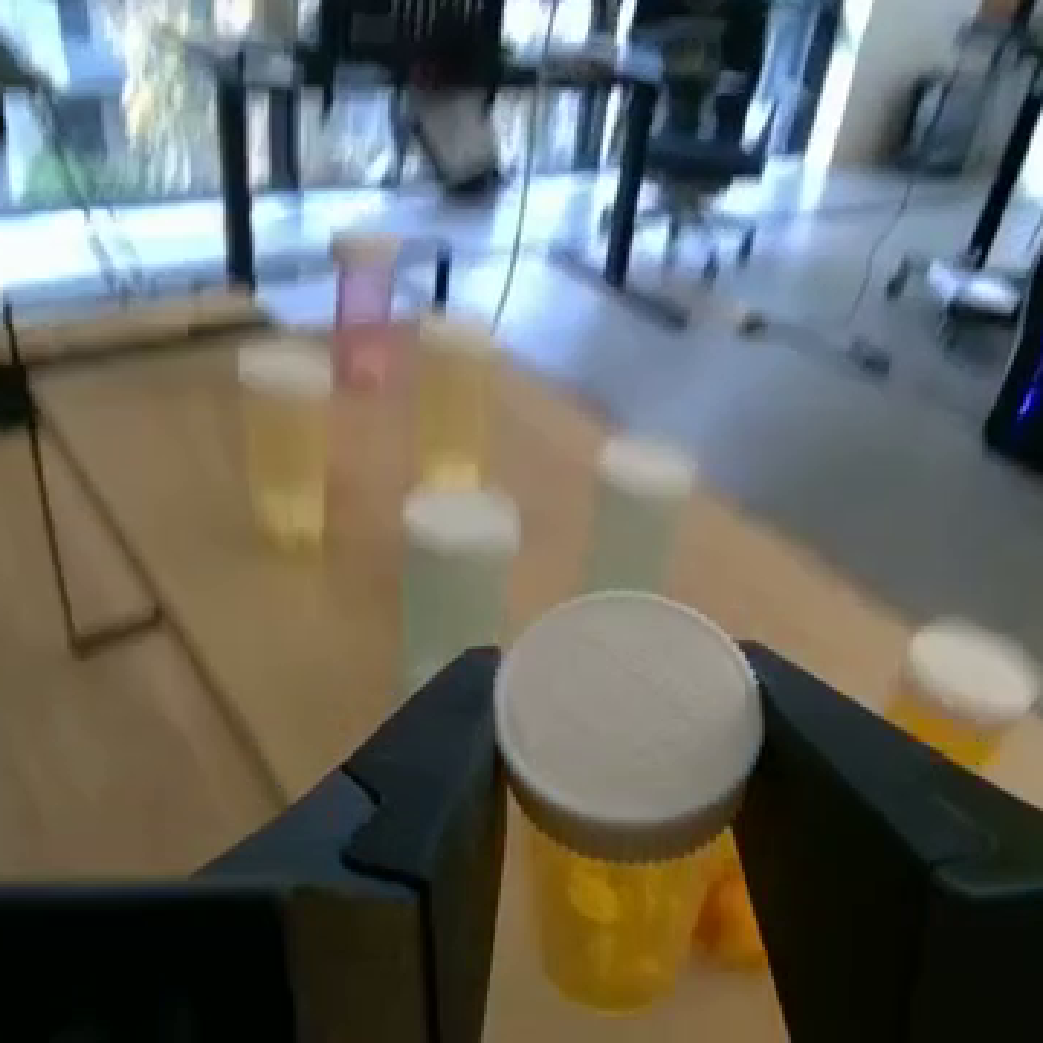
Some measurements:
Please say whether the white cap near column 624, row 682 appears left or right of the pink bottle in the photo.
=> Right
to bring the pink bottle to the white cap near column 624, row 682, closer to camera or farther from camera?
=> Closer
Considering the gripper fingers open to 4 cm, is the white cap near column 624, row 682 narrow enough to fit between them? Reply YES or NO.
=> YES
Which direction on screen, down or up, brings the white cap near column 624, row 682 to the pink bottle?
=> Up
